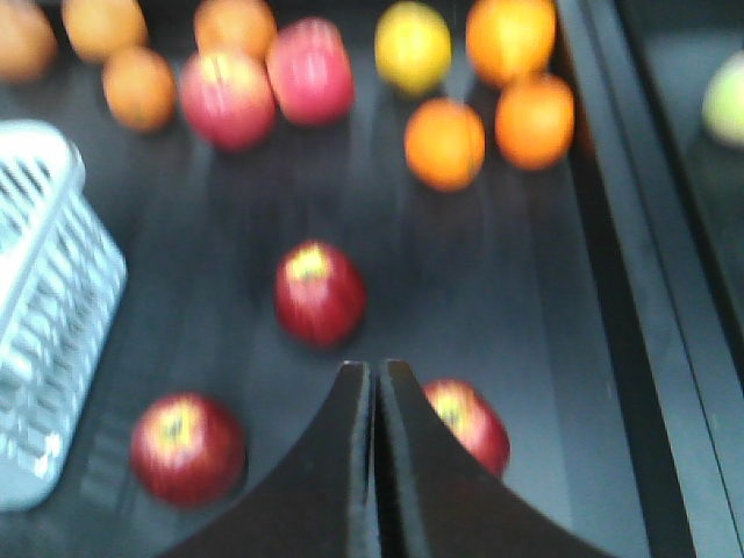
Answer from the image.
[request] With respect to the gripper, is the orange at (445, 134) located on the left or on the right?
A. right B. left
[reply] A
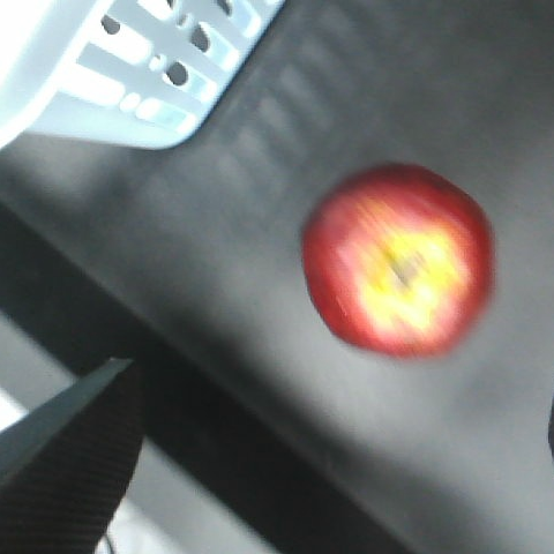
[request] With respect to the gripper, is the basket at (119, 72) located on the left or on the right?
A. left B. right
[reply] A
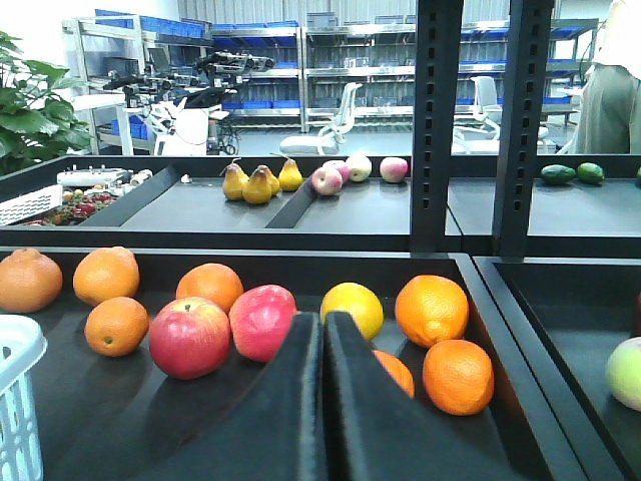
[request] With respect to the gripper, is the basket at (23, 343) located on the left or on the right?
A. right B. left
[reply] B
